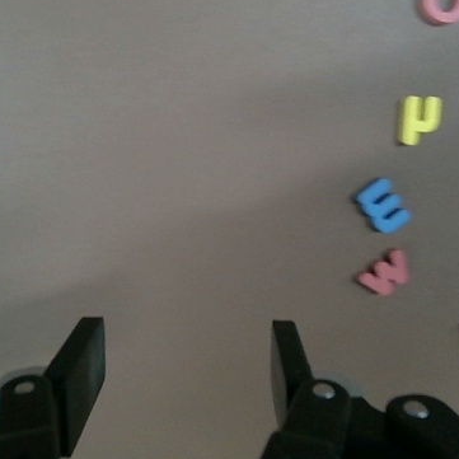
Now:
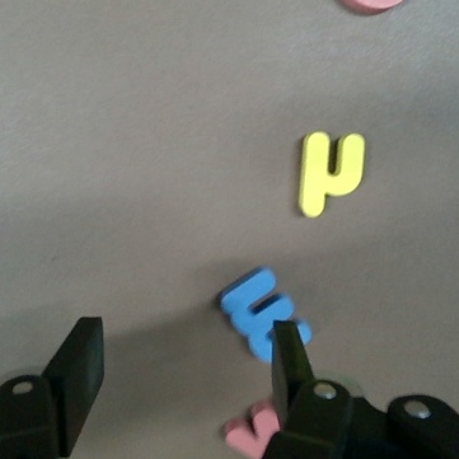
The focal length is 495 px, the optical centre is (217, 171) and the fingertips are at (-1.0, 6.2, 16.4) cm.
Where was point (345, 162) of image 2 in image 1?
[429, 113]
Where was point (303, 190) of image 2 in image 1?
[402, 129]
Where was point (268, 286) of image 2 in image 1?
[384, 188]
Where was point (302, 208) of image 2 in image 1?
[402, 141]
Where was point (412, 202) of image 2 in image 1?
out of view
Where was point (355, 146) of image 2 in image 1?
[435, 104]
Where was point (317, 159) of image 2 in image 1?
[411, 111]
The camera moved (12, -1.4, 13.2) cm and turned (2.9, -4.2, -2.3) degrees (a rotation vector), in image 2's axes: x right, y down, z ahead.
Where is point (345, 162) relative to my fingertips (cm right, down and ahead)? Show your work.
Match in image 1: (429, 113)
Lens distortion: small
Without the rotation = (429, 113) rotated by (-2.9, 4.2, 2.3) degrees = (474, 146)
Shift in x = 474 - 345 = 129 px
Pixels from centre = 474 - 217 = 257 px
Depth = (focal length × move right - pixels from centre × move ahead) / shift = (495 × 12 - 257 × 13.2) / 129 = (5940 - 3392.4) / 129 = 2547.6 / 129 = 19.7 cm
Right of the camera = (x - centre x) × depth / focal length = (345 - 217) × 19.7 / 495 = 5.1 cm
Down from the camera = (y - centre y) × depth / focal length = (162 - 171) × 19.7 / 495 = -0.4 cm
Offset = (right, down, depth) - fingertips = (5.1, -0.4, 19.7) - (-1.0, 6.2, 16.4) = (6.1, -6.6, 3.3) cm
If I closed now, would that point be between the fingertips? no
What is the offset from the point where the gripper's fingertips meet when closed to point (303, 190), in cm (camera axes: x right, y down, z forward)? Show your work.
Match in image 1: (402, 129)
Lens distortion: small
Without the rotation = (402, 129) rotated by (-2.9, 4.2, 2.3) degrees = (445, 162)
Shift in x = 445 - 303 = 142 px
Pixels from centre = 445 - 217 = 228 px
Depth = (focal length × move right - pixels from centre × move ahead) / shift = (495 × 12 - 228 × 13.2) / 142 = (5940 - 3009.6) / 142 = 2930.4 / 142 = 20.6 cm
Right of the camera = (x - centre x) × depth / focal length = (303 - 217) × 20.6 / 495 = 3.6 cm
Down from the camera = (y - centre y) × depth / focal length = (190 - 171) × 20.6 / 495 = 0.8 cm
Offset = (right, down, depth) - fingertips = (3.6, 0.8, 20.6) - (-1.0, 6.2, 16.4) = (4.6, -5.4, 4.2) cm
If I closed now, would that point be between the fingertips? no
